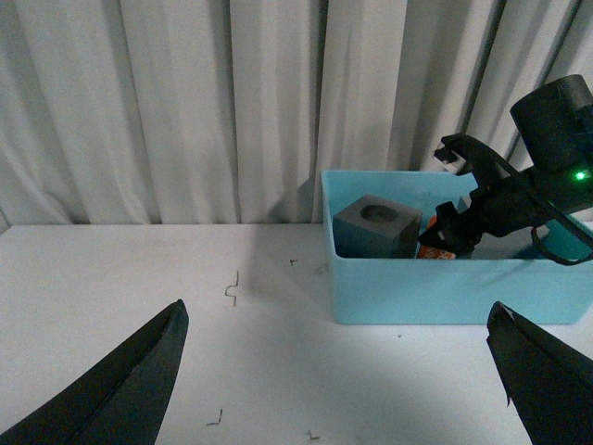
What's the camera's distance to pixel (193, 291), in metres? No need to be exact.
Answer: 0.49
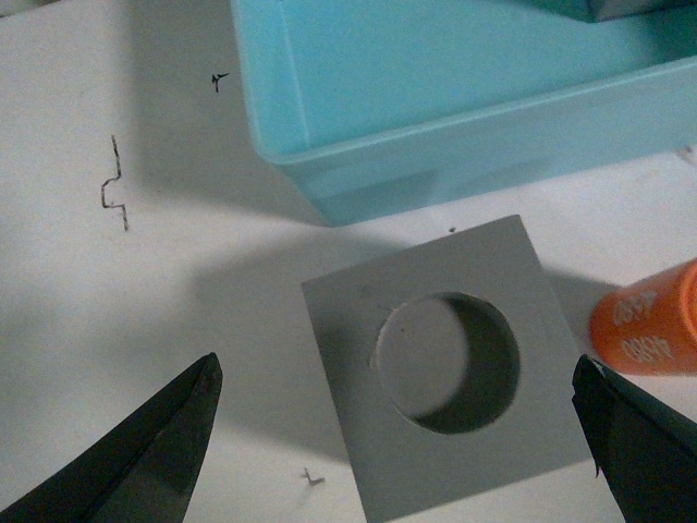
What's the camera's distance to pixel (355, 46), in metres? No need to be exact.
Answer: 0.28
